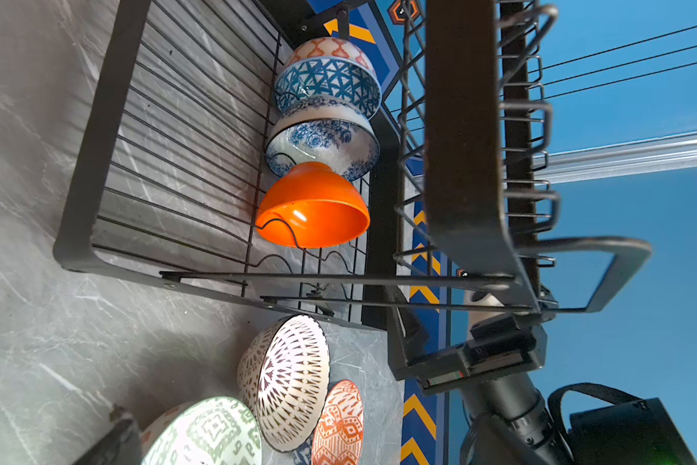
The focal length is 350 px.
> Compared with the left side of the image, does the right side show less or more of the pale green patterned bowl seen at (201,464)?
less
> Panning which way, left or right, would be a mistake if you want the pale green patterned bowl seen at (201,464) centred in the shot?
right
